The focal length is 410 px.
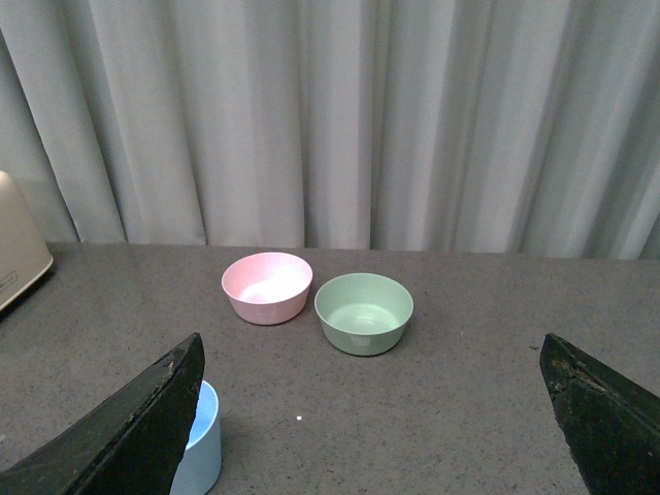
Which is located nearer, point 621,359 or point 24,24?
point 621,359

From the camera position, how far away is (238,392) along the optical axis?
43.9 centimetres

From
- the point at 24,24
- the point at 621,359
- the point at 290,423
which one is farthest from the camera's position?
the point at 24,24

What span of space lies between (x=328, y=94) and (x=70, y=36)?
1.204 feet

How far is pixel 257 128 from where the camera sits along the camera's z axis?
601mm

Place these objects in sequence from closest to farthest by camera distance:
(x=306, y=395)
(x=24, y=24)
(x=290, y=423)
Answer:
1. (x=290, y=423)
2. (x=306, y=395)
3. (x=24, y=24)

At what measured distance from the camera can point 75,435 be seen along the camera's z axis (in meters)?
0.07

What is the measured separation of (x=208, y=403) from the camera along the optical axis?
1.139ft

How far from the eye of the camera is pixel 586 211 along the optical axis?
2.154 feet

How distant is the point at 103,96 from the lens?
0.60 metres

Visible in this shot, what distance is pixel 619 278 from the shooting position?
2.061ft

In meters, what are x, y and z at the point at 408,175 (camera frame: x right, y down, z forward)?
(0.127, -0.124, 0.666)

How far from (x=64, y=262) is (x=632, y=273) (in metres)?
0.91

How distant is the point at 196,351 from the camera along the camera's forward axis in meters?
0.09

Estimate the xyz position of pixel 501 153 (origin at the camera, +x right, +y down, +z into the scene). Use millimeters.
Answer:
(267, -155, 639)

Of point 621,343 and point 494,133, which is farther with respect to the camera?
point 494,133

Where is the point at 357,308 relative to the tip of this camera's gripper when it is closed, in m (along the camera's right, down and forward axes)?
(0.028, 0.053, 0.448)

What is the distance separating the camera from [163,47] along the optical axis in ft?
1.85

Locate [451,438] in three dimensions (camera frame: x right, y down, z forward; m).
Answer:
(0.115, 0.178, 0.390)

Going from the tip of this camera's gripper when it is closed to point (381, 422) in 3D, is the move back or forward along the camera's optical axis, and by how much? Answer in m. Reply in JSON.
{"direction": "forward", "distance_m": 0.305}

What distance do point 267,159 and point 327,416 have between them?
387 mm

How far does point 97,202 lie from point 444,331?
582 mm

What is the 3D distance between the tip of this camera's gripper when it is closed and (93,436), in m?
0.06

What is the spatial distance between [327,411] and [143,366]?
8.70 inches

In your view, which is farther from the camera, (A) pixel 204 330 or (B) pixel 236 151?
(B) pixel 236 151

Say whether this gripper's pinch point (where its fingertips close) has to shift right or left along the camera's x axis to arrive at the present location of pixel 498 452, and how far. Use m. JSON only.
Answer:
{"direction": "right", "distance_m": 0.148}

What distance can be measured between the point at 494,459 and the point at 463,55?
506 millimetres
